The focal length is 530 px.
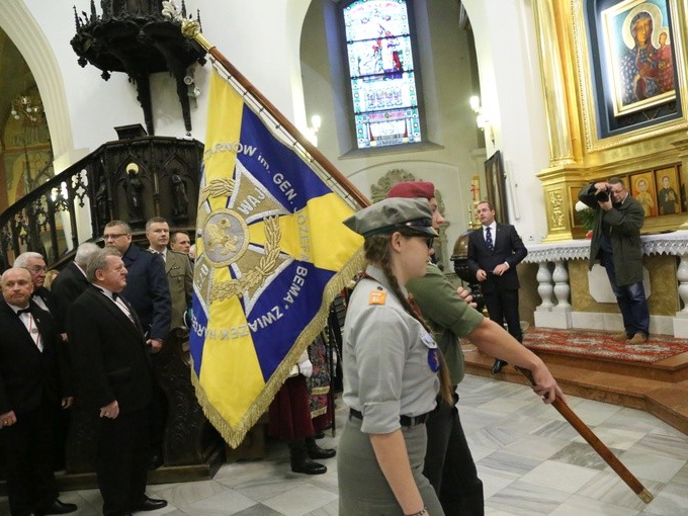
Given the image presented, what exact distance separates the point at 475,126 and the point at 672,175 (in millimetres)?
7477

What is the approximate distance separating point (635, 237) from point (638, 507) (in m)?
2.98

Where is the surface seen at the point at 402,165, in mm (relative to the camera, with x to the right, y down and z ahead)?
(1424, -2263, 12997)

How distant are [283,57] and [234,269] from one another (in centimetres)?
588

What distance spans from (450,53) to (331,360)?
444 inches

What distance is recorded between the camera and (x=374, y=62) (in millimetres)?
13343

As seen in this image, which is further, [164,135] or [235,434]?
[164,135]

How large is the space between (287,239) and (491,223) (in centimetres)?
291

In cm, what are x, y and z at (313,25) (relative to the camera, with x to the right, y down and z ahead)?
(-76, -573, 1317)

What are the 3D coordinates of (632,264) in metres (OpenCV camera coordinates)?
(2.62, 0.06, 4.76)

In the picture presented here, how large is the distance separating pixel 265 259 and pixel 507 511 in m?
1.68

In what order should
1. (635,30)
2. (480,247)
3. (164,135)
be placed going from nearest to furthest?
1. (480,247)
2. (635,30)
3. (164,135)

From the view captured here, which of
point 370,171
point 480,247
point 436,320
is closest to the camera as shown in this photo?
point 436,320

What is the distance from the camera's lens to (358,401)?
132 centimetres

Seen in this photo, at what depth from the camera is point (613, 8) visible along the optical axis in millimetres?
6223

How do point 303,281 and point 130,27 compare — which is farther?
point 130,27

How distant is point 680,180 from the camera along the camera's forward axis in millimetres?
5732

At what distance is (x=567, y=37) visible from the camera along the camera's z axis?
6.64 metres

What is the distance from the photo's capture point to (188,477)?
133 inches

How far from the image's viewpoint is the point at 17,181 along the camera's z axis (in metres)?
12.7

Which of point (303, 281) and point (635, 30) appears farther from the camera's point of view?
point (635, 30)

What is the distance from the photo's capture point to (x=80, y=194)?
6.76 metres

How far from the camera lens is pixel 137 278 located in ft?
12.7
